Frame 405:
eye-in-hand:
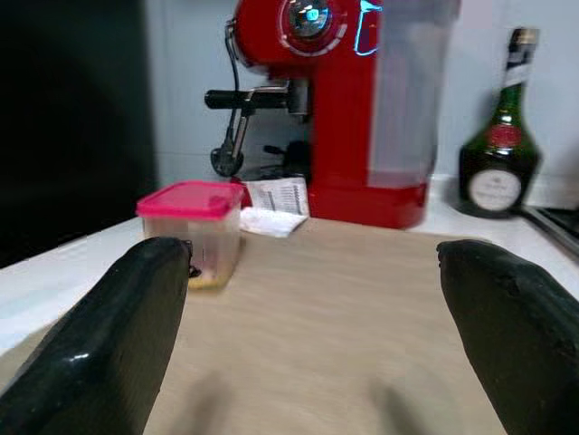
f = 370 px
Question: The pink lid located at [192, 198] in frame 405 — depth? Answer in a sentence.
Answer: I'd say 0.29m.

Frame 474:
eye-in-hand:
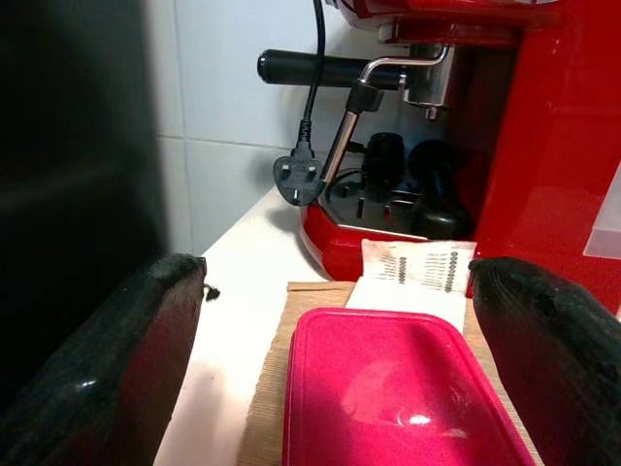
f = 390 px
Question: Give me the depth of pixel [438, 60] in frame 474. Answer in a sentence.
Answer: That's 0.24m.

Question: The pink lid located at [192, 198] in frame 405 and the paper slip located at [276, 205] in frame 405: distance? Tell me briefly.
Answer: Roughly 0.16m.

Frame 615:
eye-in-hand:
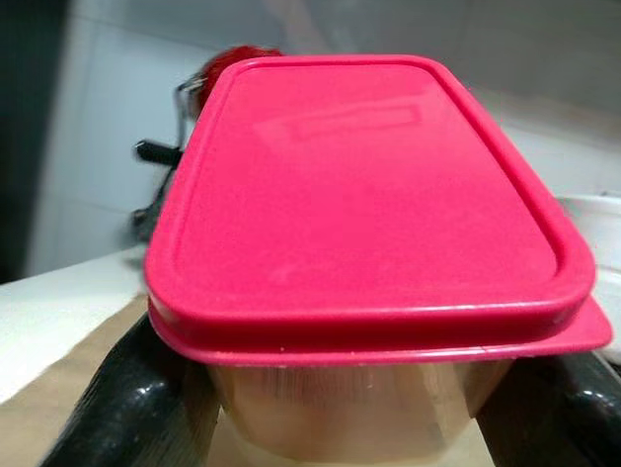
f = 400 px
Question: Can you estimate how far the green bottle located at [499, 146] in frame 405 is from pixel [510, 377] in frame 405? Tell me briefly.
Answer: Approximately 0.47m.

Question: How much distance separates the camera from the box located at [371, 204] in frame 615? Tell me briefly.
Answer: Approximately 0.06m.

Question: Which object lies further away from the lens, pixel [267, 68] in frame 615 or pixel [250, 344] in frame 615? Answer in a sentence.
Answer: Pixel [267, 68] in frame 615 is more distant.

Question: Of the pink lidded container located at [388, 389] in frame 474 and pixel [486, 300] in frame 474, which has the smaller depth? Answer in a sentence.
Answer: Pixel [486, 300] in frame 474 is nearer.

